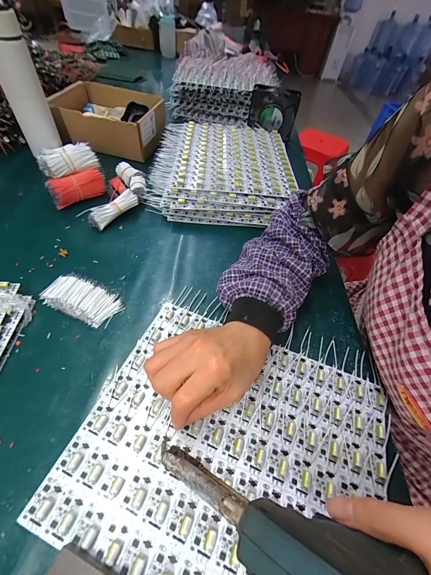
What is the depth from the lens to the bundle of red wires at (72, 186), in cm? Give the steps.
Opposite edges: (51, 196), (104, 177)
Actual span across the line of sight ~ 10.5 cm
Apparent span = sqrt((104 - 51)**2 + (196 - 177)**2) = 56 px
Focal length ~ 250 px
Distance = focal length * actual span / apparent span = 250 * 10.5 / 56 = 46.9 cm
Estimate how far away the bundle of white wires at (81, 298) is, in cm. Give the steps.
Opposite edges: (50, 284), (114, 314)
Actual span across the line of sight ~ 9.6 cm
Apparent span = sqrt((114 - 50)**2 + (314 - 284)**2) = 71 px
Distance = focal length * actual span / apparent span = 250 * 9.6 / 71 = 33.8 cm
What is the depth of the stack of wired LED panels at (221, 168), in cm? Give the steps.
Opposite edges: (147, 176), (295, 176)
Actual span across the line of sight ~ 32.8 cm
Apparent span = 295 - 147 = 148 px
Distance = focal length * actual span / apparent span = 250 * 32.8 / 148 = 55.4 cm
